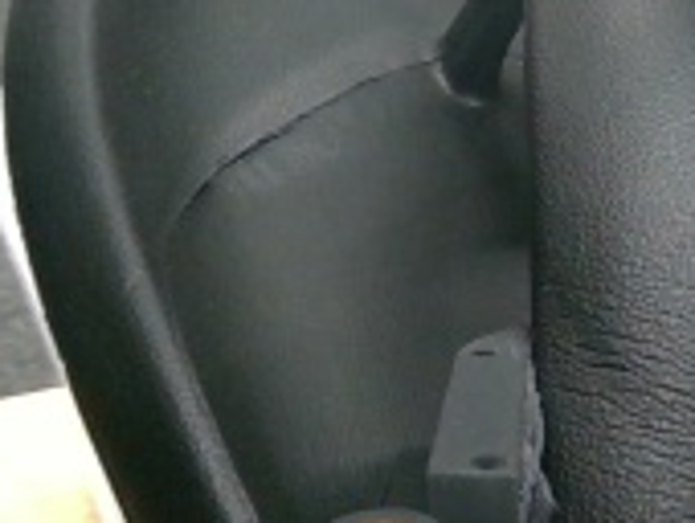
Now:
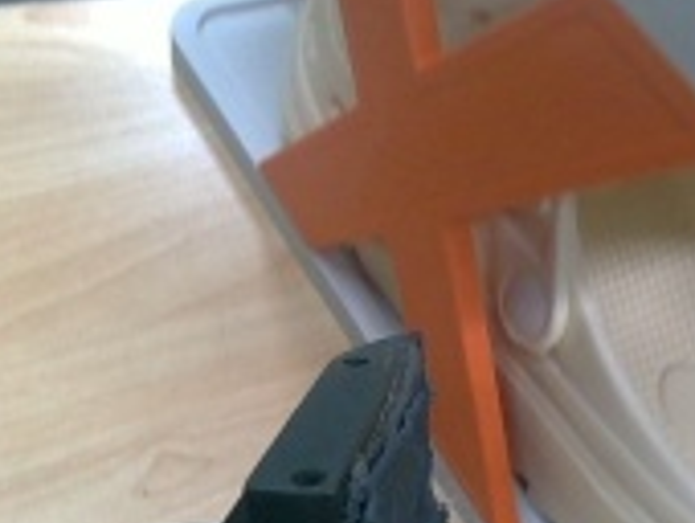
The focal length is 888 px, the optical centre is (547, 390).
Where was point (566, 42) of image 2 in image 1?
out of view
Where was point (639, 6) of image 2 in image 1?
out of view
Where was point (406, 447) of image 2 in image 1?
on the gripper
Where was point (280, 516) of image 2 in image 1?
on the gripper
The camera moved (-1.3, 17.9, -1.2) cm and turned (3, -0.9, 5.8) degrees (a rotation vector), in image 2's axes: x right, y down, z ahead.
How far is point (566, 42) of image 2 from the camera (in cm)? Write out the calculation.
In image 1: out of view, so can't triangulate
Estimated depth ≈ 14.1 cm
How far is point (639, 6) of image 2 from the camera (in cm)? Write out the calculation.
In image 1: out of view, so can't triangulate
Estimated depth ≈ 12.2 cm
